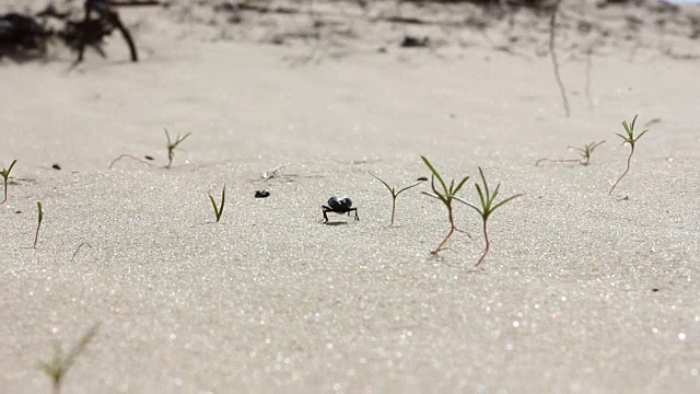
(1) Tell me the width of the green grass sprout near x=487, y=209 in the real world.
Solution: 2.4 cm
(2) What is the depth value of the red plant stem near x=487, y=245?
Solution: 38.9 cm
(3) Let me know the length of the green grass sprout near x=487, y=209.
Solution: 3.5 cm
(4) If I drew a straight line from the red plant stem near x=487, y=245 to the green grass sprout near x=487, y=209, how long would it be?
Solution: 1.9 cm
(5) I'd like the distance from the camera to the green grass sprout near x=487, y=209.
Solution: 37.6 cm
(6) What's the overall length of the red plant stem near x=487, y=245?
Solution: 1.8 cm
